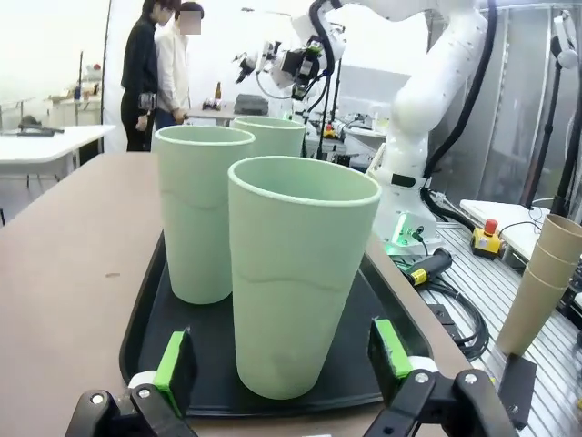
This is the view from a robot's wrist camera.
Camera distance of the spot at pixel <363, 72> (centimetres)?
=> Its depth is about 204.6 centimetres.
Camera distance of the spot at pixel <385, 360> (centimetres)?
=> It's roughly 11.9 centimetres from the lens.
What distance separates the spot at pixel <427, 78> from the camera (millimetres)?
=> The camera is 585 millimetres from the spot at pixel <427, 78>.
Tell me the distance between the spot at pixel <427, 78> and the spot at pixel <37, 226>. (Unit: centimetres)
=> ~74.9 centimetres
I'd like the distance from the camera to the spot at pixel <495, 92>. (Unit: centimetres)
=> Maybe 221.8 centimetres.
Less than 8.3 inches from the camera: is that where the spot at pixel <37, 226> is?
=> No
